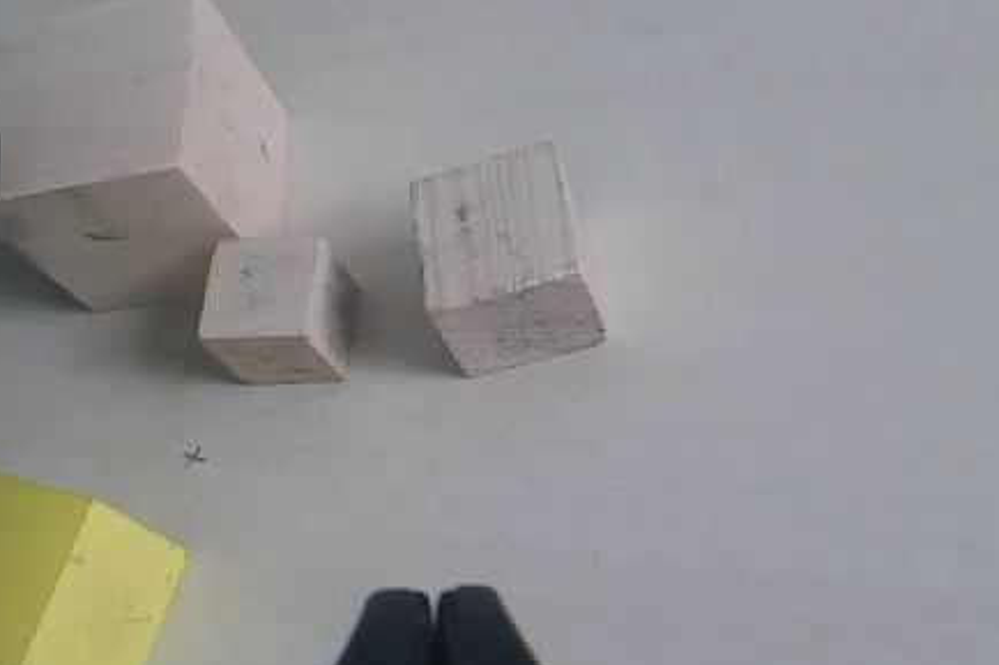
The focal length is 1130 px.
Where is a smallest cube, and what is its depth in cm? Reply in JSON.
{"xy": [277, 323], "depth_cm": 37.3}
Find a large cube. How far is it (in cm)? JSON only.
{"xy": [139, 125], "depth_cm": 37.4}
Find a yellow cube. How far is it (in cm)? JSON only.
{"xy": [26, 592], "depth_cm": 33.4}
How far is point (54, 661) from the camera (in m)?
0.337
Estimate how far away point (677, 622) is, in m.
0.329
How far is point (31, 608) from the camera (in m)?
0.331
